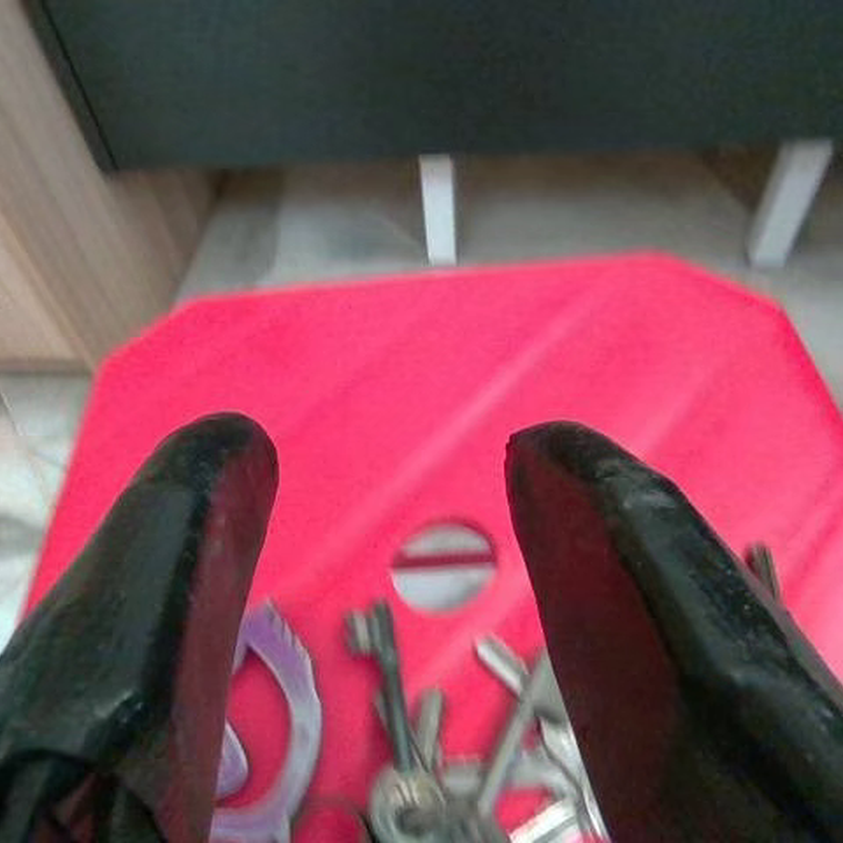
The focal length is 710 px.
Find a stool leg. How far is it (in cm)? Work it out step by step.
Location: (805, 158)
Opposite edges: (765, 191), (808, 210)
Apparent size = √((808 − 765)² + (210 − 191)²) = 47 px
Actual size ≈ 5.2 cm
Distance from the camera = focal length × actual size / apparent size = 710 × 5.2 / 47 = 78.6 cm
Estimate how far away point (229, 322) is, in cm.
28.2
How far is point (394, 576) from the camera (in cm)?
20.6
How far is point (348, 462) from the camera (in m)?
0.23
